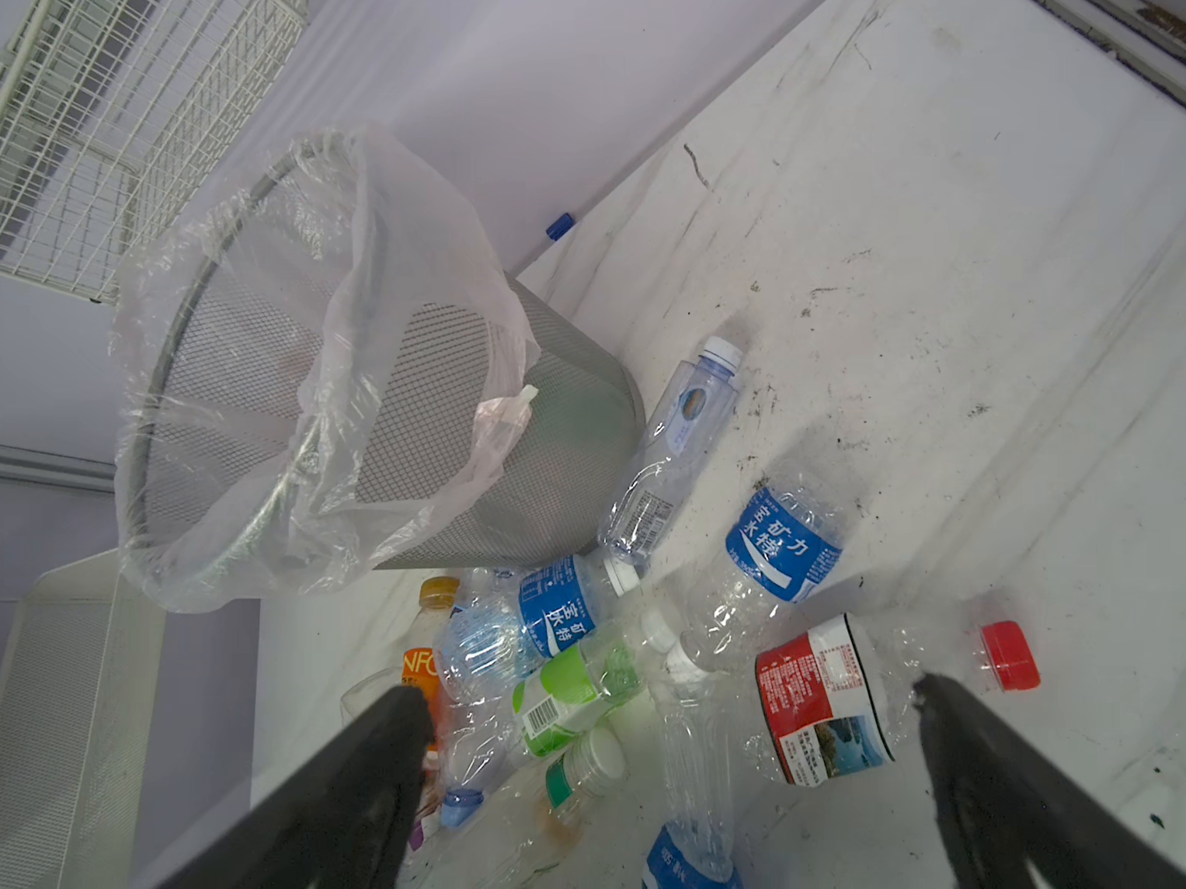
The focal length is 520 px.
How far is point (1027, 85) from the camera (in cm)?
38.9
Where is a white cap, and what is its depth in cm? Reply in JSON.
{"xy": [594, 758], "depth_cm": 38.6}
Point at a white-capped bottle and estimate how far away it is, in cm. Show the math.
Position in the image: (693, 414)
Opposite edges: (615, 555), (730, 343)
Size in pixels = √((730 - 615)² + (555 - 343)²) = 241 px
True size ≈ 18.3 cm
Depth = focal length × true size / size in pixels = 520 × 18.3 / 241 = 39.5 cm
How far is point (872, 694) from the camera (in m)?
0.300
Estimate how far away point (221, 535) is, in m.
0.245
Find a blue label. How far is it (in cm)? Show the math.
Position in the image: (776, 547)
Opposite edges: (740, 517), (818, 583)
Size in pixels = √((818 - 740)² + (583 - 517)²) = 102 px
True size ≈ 6.4 cm
Depth = focal length × true size / size in pixels = 520 × 6.4 / 102 = 32.6 cm
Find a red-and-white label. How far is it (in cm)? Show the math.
Position in the image: (812, 683)
Opposite edges: (767, 720), (868, 688)
Size in pixels = √((868 - 767)² + (720 - 688)²) = 106 px
True size ≈ 6.2 cm
Depth = focal length × true size / size in pixels = 520 × 6.2 / 106 = 30.4 cm
